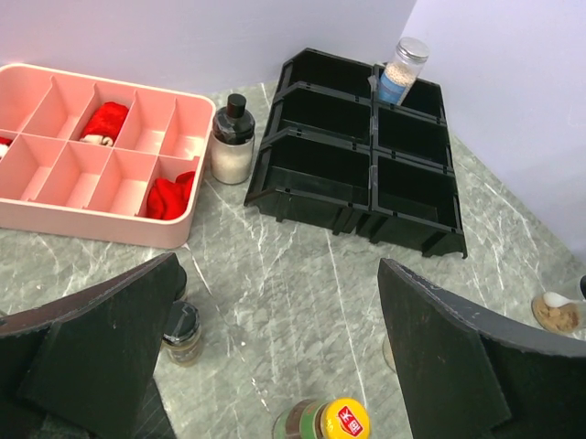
how far forward must the claw go to be level with the black cap located at (x=236, y=101)
Give it in centimeters.
=> Approx. 34.0 cm.
How far ahead of the fingertips is the black organizer located at (x=349, y=162), measured along the gripper's pointing direction? Give it in centimeters.
=> About 35.8 cm, forward only.
Please find the distance between the yellow-capped sauce bottle and the gripper's fingertips. Give it in centimeters.
=> 15.6 cm.
What lateral correction lines the TCP up with the black cap located at (x=236, y=101)? Give it in centimeters.
=> Approximately 7.1 cm to the left.
How should I move, left or right, to get my gripper in line with the black organizer located at (x=349, y=162)?
=> I'd say right.
